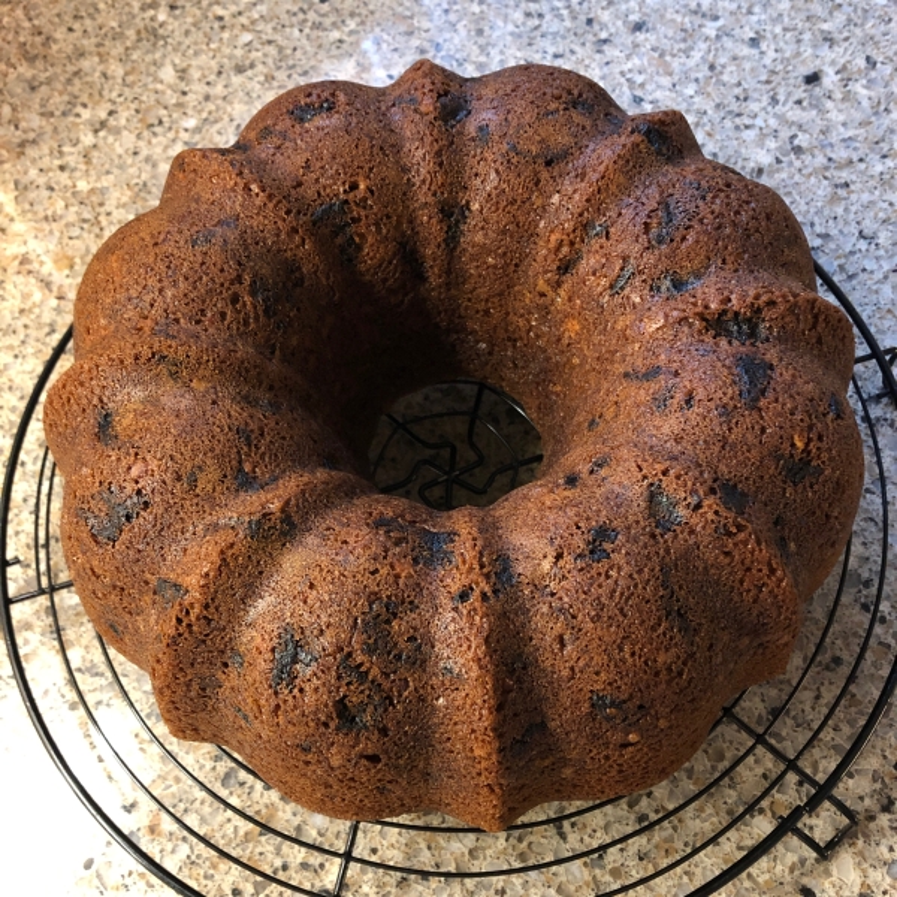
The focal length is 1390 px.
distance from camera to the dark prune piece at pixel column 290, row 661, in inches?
Its depth is about 15.3 inches.

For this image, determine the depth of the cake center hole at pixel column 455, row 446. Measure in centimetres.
It's roughly 52.6 centimetres from the lens.

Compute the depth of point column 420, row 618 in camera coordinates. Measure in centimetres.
Close to 39.1 centimetres.

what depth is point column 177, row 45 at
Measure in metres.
About 0.608 metres from the camera.

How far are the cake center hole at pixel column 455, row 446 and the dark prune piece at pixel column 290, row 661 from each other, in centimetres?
They're about 15.6 centimetres apart.

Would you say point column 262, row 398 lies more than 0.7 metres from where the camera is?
no

